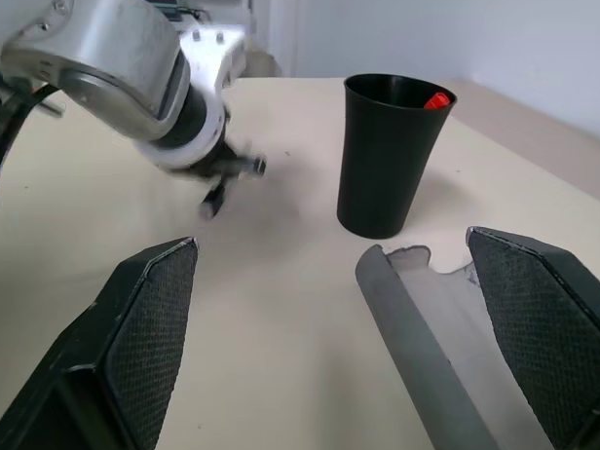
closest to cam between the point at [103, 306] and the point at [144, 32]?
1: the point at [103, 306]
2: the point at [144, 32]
1: the point at [103, 306]
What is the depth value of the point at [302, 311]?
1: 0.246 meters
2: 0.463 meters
1: 0.246 meters
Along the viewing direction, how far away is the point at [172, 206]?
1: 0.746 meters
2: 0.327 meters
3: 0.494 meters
2: 0.327 meters
